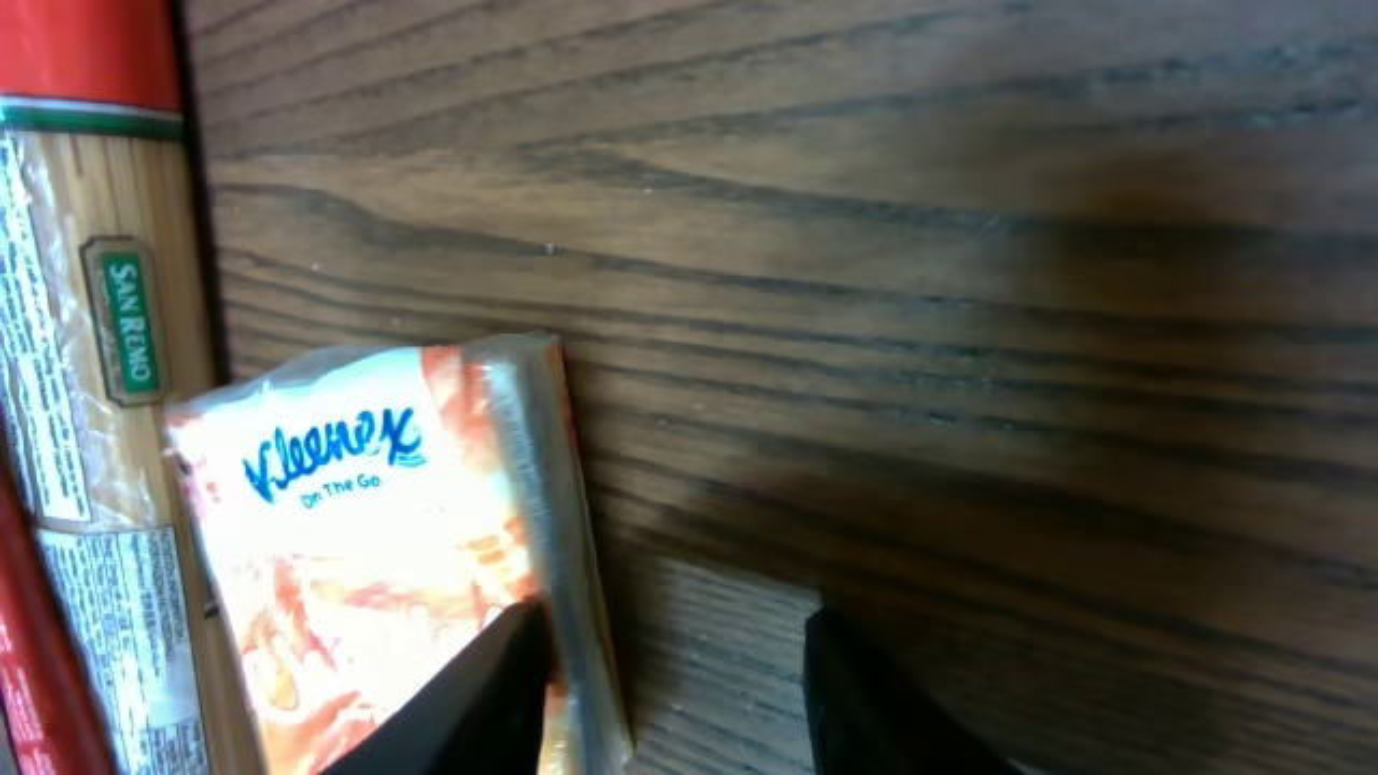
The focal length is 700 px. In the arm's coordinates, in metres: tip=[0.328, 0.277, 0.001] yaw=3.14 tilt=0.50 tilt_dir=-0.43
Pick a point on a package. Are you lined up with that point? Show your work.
Package: at (102, 293)
Spot straight below the gripper: (716, 600)
Gap right in the image ≈ -0.123 m
Gap up in the image ≈ 0.042 m
Image right, in the arm's axes = (cos(yaw), sin(yaw)) = (cos(3.14), sin(3.14)) = (-1.000, 0.002)
Image up, in the arm's axes = (-sin(yaw), cos(yaw)) = (-0.002, -1.000)
Move = gap right * image right + gap up * image up = -0.123 * (-1.000, 0.002) + 0.042 * (-0.002, -1.000) = (0.123, -0.042) m
Target = tip + move = (0.328, 0.277) + (0.123, -0.042) = (0.451, 0.235) m
Length of the move = sqrt(0.123^2 + (-0.042)^2) = 0.130 m
Lined up (within 0.02 m)? 0.130 >= 0.02, so no
